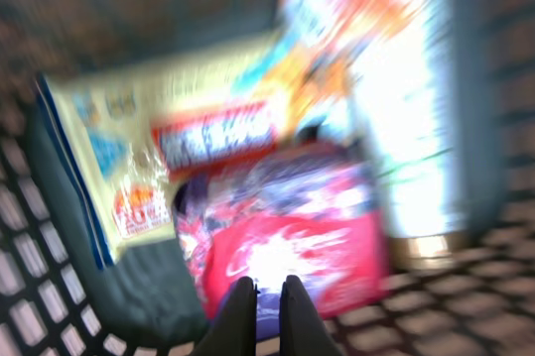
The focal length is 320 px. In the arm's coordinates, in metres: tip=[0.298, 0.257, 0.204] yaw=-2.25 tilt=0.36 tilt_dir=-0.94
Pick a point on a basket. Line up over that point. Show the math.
Basket: pixel (494, 306)
Spot straight below the gripper: (244, 211)
Error right in the picture ~ 0.163 m
Error up in the picture ~ -0.061 m
Picture right, in the arm's axes = (cos(yaw), sin(yaw)) = (cos(-2.25), sin(-2.25)) = (-0.628, -0.778)
Picture up, in the arm's axes = (-sin(yaw), cos(yaw)) = (0.778, -0.628)
Move = error right * picture right + error up * picture up = 0.163 * (-0.628, -0.778) + (-0.061) * (0.778, -0.628) = (-0.150, -0.089) m
Target = tip + move = (0.298, 0.257) + (-0.150, -0.089) = (0.148, 0.168) m
Length of the move = sqrt((-0.150)**2 + (-0.089)**2) = 0.174 m
Lined up to begin with (within 0.02 m)? 0.174 >= 0.02, so no
